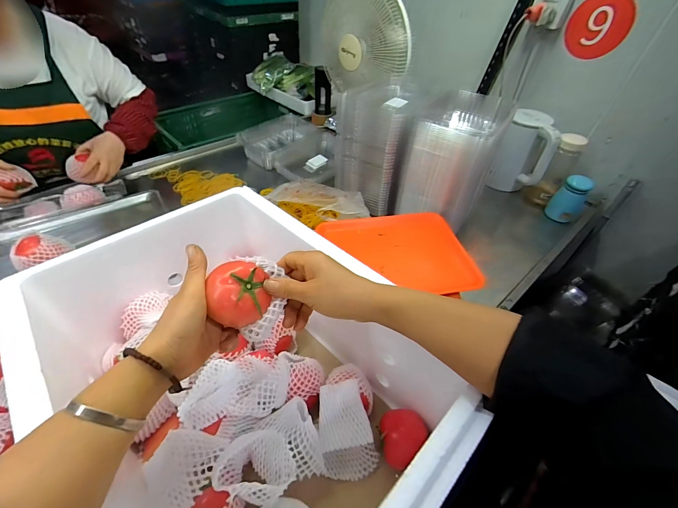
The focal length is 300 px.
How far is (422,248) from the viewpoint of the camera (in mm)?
658

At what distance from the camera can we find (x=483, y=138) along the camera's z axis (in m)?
0.60

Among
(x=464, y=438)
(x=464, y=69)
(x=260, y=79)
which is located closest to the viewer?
(x=464, y=438)

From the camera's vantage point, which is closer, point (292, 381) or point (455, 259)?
point (292, 381)

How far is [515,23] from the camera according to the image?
3.216 feet

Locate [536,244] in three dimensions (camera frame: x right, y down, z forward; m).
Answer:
(0.666, -0.033, 1.025)

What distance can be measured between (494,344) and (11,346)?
464mm

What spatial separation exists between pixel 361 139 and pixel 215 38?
148.0cm

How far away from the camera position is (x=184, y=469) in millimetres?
320

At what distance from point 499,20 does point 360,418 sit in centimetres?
129.3

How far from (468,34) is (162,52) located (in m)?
1.88

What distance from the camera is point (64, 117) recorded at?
809 mm

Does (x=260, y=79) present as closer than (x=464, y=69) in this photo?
No

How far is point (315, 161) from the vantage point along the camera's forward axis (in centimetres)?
107.6

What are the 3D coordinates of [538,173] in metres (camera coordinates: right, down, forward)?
(0.649, -0.263, 0.988)

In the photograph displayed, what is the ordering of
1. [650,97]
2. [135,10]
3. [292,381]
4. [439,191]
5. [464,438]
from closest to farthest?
[464,438], [292,381], [439,191], [650,97], [135,10]

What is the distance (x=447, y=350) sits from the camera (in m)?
0.27

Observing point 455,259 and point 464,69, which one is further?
point 464,69

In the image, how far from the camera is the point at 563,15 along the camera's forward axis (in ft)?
2.93

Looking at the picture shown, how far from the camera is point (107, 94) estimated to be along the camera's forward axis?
91.3cm

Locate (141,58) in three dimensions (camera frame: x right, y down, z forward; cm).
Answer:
(-133.1, -131.6, 204.6)

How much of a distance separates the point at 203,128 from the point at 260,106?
1.058 ft

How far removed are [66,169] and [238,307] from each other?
2.912 feet
